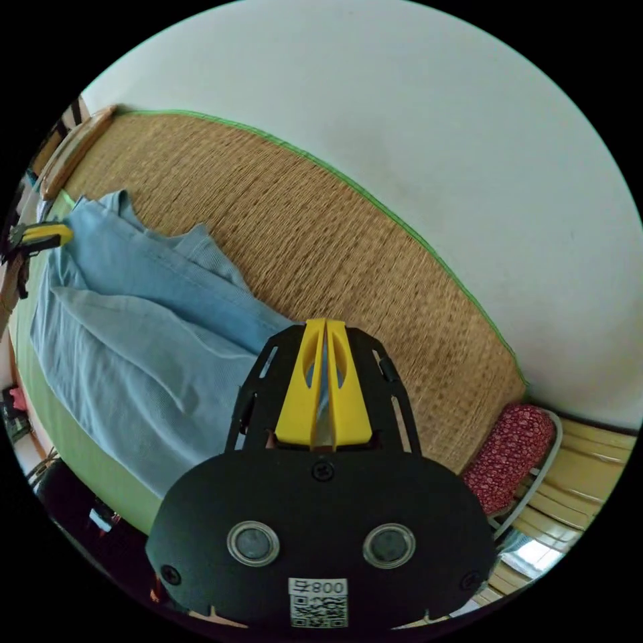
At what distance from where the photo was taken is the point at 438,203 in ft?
0.58

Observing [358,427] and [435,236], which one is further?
[435,236]

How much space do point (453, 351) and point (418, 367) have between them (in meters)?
0.08

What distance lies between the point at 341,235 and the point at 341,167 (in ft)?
0.35

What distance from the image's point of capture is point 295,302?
22.6 cm

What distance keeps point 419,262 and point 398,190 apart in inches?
4.34

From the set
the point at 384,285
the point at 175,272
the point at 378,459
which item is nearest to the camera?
the point at 378,459

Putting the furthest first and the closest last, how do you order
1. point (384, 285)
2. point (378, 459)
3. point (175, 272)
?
point (384, 285), point (175, 272), point (378, 459)

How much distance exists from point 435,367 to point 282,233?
0.30 m

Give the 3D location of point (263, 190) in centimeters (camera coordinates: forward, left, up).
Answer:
(20.6, 8.1, 18.3)

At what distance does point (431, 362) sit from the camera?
268 millimetres

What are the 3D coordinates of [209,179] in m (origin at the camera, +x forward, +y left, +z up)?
(0.188, 0.163, 0.211)

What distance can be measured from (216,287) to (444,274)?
1.080 ft

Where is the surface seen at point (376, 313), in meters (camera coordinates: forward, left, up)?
(0.247, -0.070, 0.019)

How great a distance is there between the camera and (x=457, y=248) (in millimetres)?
219

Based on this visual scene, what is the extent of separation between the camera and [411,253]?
0.25 meters

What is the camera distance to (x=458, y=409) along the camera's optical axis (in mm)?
288

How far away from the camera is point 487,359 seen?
297mm

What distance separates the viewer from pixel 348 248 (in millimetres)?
235

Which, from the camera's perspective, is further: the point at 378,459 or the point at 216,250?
the point at 216,250

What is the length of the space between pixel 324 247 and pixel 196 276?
159 mm

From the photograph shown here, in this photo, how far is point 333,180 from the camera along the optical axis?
0.22 meters
